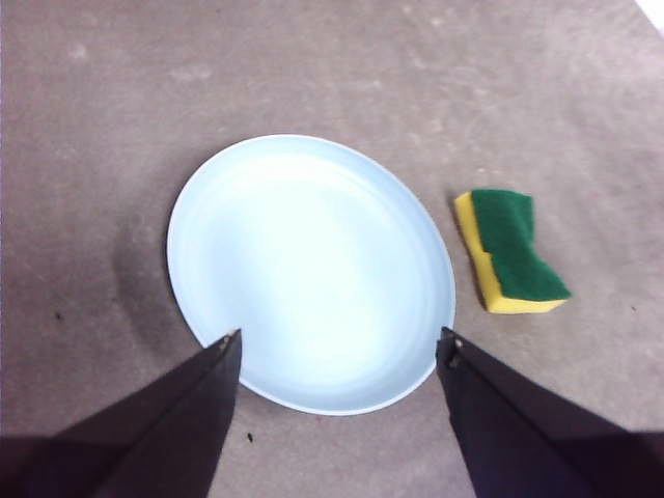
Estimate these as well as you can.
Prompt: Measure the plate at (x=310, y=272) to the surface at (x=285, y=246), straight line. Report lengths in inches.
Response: 1.0 inches

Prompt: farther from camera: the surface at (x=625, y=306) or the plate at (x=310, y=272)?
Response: the surface at (x=625, y=306)

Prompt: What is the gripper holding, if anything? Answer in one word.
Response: Nothing

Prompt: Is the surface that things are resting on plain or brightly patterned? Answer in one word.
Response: Plain

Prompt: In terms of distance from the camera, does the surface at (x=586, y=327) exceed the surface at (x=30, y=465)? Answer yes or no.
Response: yes

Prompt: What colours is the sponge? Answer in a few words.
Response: Green and yellow

